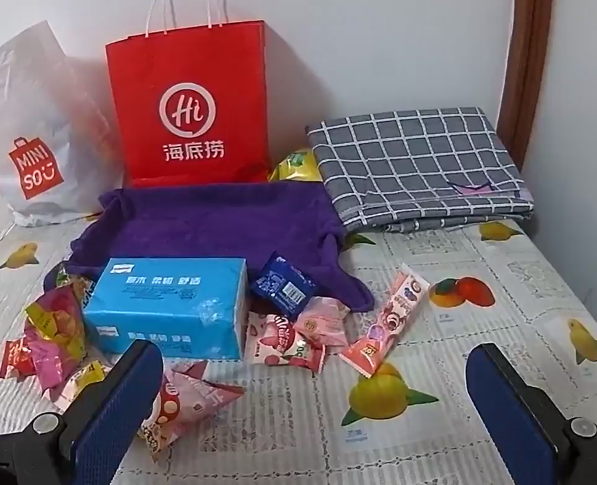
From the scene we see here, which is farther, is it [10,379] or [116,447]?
[10,379]

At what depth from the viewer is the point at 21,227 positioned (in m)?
0.552

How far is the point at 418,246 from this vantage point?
49.1cm

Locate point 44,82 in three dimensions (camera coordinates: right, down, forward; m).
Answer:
(-0.369, -0.227, 0.421)

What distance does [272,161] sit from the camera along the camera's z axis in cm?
68.2

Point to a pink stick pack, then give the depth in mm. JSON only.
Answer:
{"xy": [391, 318], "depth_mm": 349}

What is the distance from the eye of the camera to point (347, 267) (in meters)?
0.452

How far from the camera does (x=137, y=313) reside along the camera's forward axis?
31.9 cm

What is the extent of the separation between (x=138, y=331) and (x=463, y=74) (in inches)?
26.08

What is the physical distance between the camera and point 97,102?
578 mm

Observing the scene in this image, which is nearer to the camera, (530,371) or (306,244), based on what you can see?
(530,371)

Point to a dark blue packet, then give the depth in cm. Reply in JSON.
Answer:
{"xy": [283, 285], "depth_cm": 37.4}

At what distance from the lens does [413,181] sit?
0.559 meters

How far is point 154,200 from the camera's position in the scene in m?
0.568

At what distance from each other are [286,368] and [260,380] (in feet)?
0.089

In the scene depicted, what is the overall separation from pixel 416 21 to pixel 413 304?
48.2cm

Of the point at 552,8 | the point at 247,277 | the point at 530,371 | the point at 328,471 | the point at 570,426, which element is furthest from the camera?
the point at 552,8

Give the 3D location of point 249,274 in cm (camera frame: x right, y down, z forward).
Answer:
(-5.2, 3.4, 40.0)

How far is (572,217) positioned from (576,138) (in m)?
0.139
